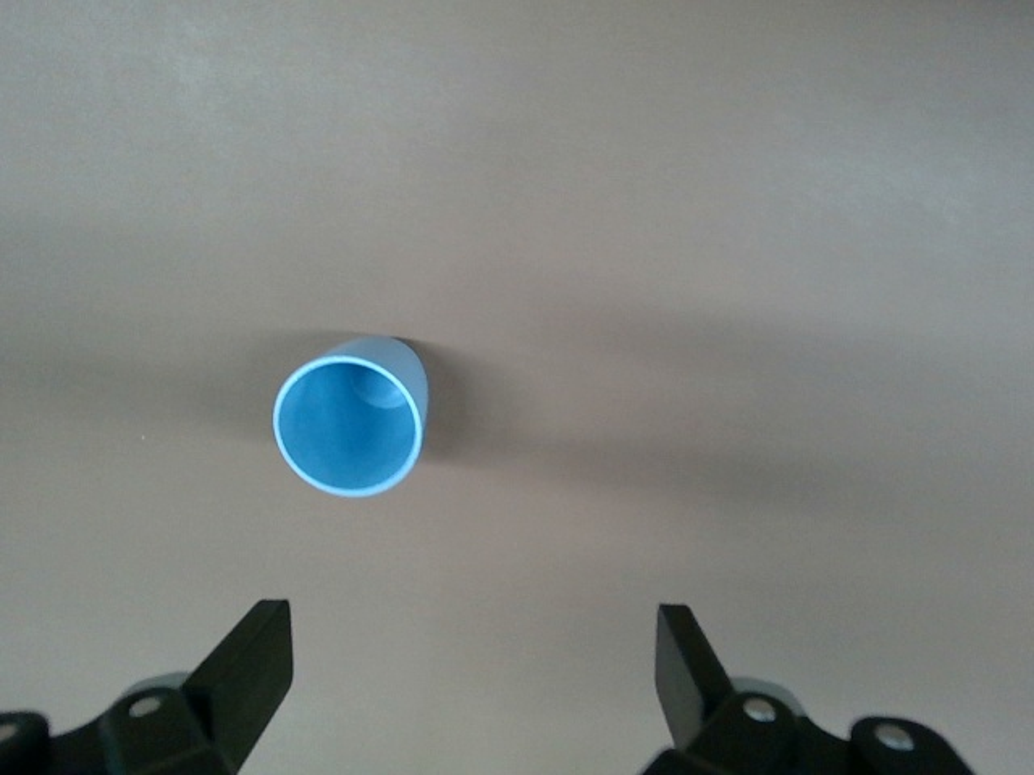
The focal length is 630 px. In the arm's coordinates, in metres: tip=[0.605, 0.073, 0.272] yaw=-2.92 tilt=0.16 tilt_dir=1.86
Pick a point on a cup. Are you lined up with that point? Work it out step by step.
Cup: pixel (353, 422)
Where the gripper would land: (496, 365)
Offset right in the picture ≈ -0.094 m
Offset up in the picture ≈ -0.030 m
Picture right, in the arm's axes = (cos(yaw), sin(yaw)) = (cos(-2.92), sin(-2.92)) = (-0.976, -0.220)
Picture up, in the arm's axes = (-sin(yaw), cos(yaw)) = (0.220, -0.976)
Move = offset right * picture right + offset up * picture up = -0.094 * (-0.976, -0.220) + (-0.030) * (0.220, -0.976) = (0.085, 0.050) m
Goal = tip + move = (0.605, 0.073) + (0.085, 0.050) = (0.690, 0.123) m
Distance to move = sqrt(0.085^2 + 0.050^2) = 0.099 m
Lined up (within 0.02 m)? 0.099 >= 0.02, so no
